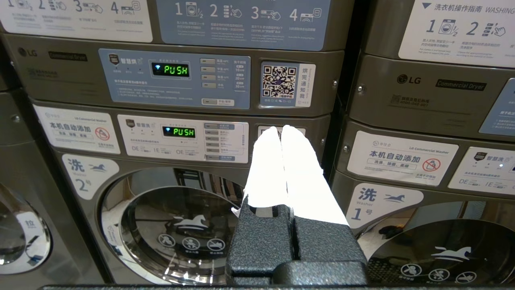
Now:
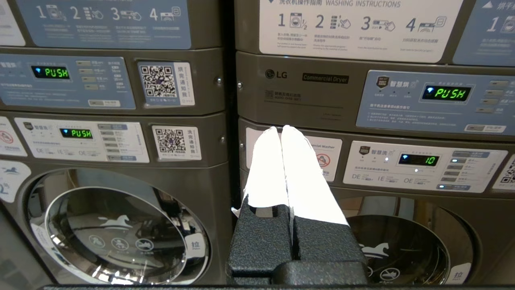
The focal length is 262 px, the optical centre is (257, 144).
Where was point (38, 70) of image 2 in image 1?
[157, 67]
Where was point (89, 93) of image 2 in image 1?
[205, 91]
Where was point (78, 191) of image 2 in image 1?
[162, 190]
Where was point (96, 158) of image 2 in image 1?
[193, 158]
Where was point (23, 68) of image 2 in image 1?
[143, 65]
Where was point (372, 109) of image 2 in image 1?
[501, 117]
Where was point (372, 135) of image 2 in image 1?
[493, 142]
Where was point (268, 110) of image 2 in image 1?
[390, 115]
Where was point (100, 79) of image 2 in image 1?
[221, 78]
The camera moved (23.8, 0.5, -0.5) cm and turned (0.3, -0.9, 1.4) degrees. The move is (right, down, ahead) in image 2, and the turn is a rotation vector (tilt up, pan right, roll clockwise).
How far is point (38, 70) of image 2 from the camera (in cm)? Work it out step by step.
In image 1: (157, 67)
Lens distortion: small
With the camera's turn undone = (157, 67) rotated by (-0.3, 0.9, -1.4) degrees = (160, 71)
Disparity in x = 160 − 38 = 122 px
Pixels from centre = 160 − 257 = -97 px
Depth = (focal length × move right − pixels from centre × move ahead) ÷ disparity = (262 × 23.8 − (-97) × (-0.5)) ÷ 122 = (6235.6 − 48.5) ÷ 122 = 6187.1 ÷ 122 = 50.7 cm
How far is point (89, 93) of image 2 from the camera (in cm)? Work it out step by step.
In image 1: (205, 91)
Lens distortion: small
With the camera's turn undone = (205, 91) rotated by (-0.3, 0.9, -1.4) degrees = (208, 94)
Disparity in x = 208 − 89 = 119 px
Pixels from centre = 208 − 257 = -49 px
Depth = (focal length × move right − pixels from centre × move ahead) ÷ disparity = (262 × 23.8 − (-49) × (-0.5)) ÷ 119 = (6235.6 − 24.5) ÷ 119 = 6211.1 ÷ 119 = 52.2 cm
